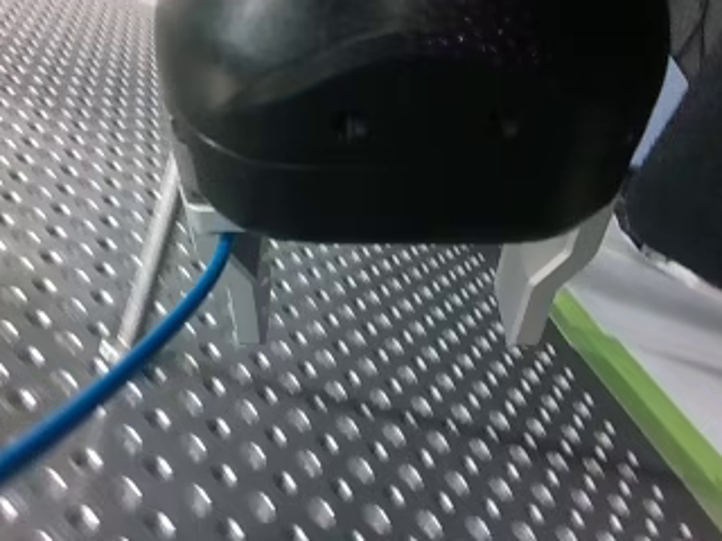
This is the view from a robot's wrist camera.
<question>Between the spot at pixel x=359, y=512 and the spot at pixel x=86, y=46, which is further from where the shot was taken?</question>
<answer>the spot at pixel x=86, y=46</answer>
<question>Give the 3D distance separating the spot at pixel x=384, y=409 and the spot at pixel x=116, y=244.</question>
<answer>134 millimetres</answer>
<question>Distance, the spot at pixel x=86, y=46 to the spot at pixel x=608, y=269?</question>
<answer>446 millimetres</answer>
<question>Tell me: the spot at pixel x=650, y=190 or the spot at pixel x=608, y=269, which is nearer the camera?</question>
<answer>the spot at pixel x=608, y=269</answer>
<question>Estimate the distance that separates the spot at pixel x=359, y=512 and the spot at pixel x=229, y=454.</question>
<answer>46 millimetres</answer>
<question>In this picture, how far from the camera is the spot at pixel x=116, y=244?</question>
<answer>291 millimetres</answer>
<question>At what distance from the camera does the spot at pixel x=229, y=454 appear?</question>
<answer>216 millimetres</answer>
